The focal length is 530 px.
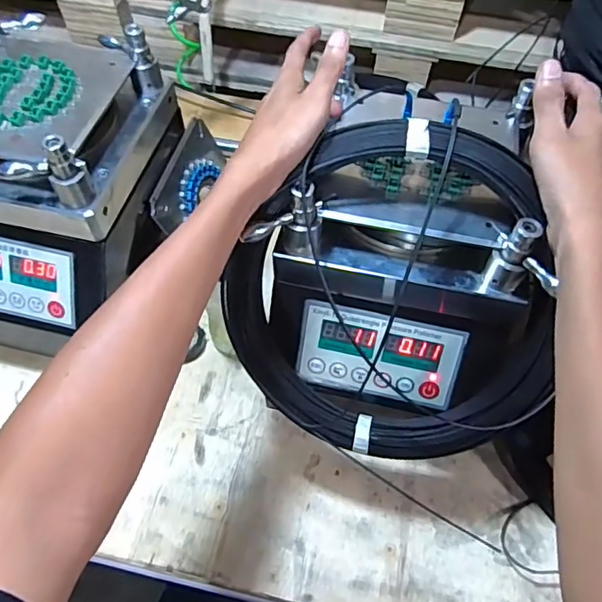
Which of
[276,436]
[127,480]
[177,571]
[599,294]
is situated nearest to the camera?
[127,480]

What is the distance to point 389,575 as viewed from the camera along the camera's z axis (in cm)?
54.1

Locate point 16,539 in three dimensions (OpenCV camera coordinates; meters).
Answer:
(-0.133, 0.111, 0.247)

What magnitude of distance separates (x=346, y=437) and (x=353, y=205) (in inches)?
8.28

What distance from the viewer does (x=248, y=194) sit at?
0.38 metres

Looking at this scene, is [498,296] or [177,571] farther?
[177,571]

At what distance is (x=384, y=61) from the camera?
3.085ft

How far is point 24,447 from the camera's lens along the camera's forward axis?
0.27 meters

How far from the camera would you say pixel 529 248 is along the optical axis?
40.6 cm

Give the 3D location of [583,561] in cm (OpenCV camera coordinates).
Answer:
(16.3, 15.1, 30.7)

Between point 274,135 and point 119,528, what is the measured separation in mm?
437

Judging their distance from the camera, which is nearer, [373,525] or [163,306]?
[163,306]

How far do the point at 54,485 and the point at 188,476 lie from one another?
339 mm

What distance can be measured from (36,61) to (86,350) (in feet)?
1.32

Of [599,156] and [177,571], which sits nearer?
[599,156]

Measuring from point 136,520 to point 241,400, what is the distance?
0.17m

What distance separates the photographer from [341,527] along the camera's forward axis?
0.57 metres

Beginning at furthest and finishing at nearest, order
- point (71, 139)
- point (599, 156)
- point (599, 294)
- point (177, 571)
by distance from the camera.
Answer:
point (177, 571) > point (71, 139) > point (599, 156) > point (599, 294)

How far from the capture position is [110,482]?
295mm

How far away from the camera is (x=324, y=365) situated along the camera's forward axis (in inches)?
20.65

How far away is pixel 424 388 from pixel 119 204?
0.35 m

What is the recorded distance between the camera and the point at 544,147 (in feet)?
1.26

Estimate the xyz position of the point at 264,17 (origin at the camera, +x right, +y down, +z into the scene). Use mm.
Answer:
(-63, -491, 917)
